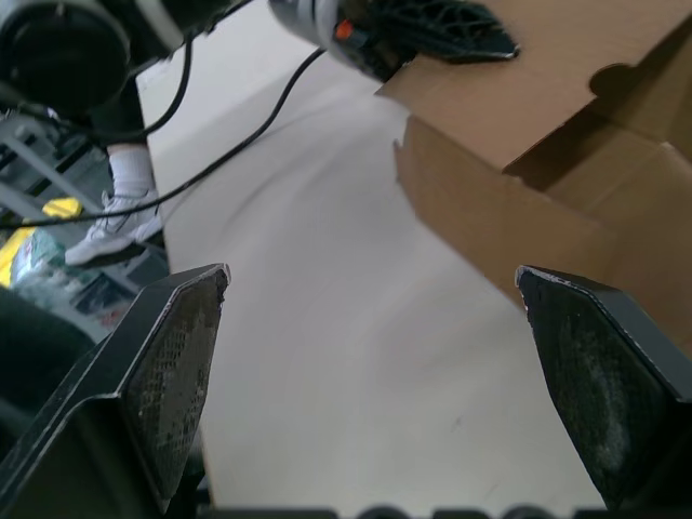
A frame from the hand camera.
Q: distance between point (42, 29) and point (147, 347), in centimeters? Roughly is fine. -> About 22 cm, straight-line.
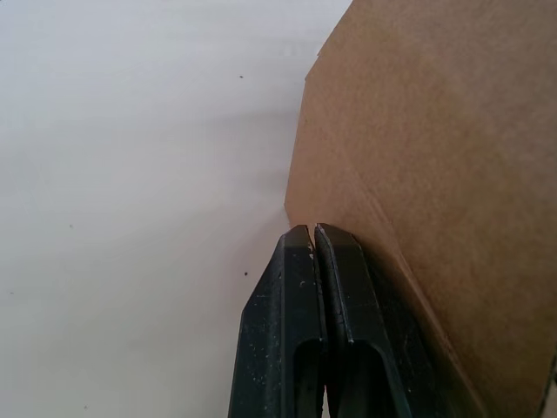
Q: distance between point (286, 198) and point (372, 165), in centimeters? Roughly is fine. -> About 5 cm, straight-line.
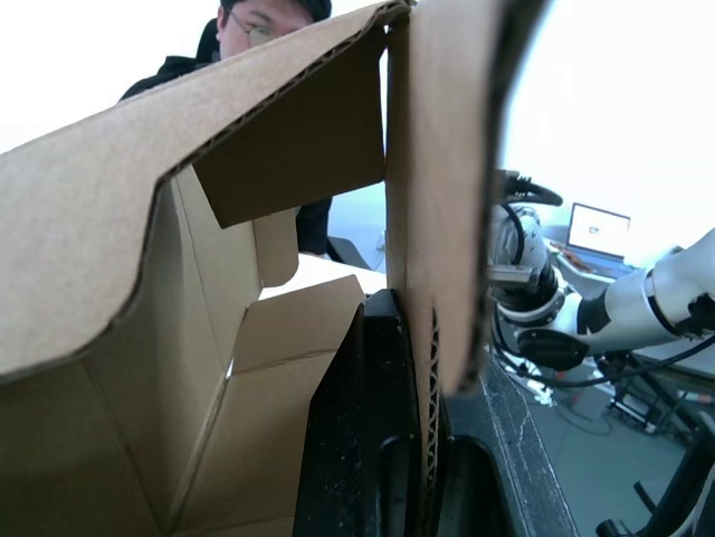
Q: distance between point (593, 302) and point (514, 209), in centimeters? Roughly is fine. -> About 12 cm, straight-line.
